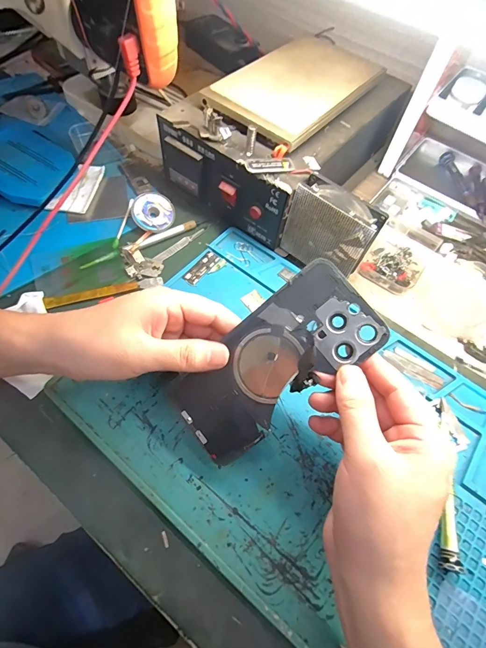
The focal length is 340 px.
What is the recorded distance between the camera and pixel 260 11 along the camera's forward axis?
52.1 centimetres

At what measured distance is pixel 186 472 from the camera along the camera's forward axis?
0.261 m

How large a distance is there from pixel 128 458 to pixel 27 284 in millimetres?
202

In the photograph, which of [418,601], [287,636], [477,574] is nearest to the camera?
[418,601]

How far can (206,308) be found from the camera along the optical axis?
0.247 metres

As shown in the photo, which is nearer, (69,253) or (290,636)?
(290,636)

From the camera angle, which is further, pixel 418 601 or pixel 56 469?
pixel 56 469

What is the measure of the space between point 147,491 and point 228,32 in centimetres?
60.7

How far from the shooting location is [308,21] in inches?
19.42

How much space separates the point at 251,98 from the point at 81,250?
232mm

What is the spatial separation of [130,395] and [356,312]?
19.5 centimetres

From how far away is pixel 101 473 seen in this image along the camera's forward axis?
0.845ft

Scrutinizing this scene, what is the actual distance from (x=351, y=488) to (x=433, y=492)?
4.4 centimetres

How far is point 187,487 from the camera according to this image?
255 mm

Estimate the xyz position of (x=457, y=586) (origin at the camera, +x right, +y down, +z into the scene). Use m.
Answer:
(0.150, 0.184, 0.237)

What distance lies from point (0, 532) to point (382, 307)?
1092 millimetres

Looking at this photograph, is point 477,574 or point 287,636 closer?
point 287,636

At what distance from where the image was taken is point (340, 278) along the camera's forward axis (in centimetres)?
23.2

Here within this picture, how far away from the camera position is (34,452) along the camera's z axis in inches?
10.35

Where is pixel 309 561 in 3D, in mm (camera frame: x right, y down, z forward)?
(47, 167, 238)

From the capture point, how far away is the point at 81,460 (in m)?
0.261

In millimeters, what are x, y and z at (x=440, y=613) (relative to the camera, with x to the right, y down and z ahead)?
(134, 195, 229)

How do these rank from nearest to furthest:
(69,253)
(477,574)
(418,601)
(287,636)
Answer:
(418,601), (287,636), (477,574), (69,253)
